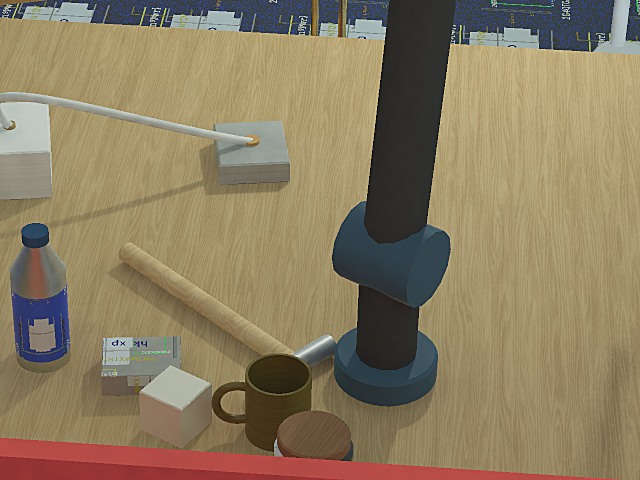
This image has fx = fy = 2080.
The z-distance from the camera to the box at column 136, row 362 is 233cm.
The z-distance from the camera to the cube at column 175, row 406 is 223cm.
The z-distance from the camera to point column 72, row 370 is 236cm.
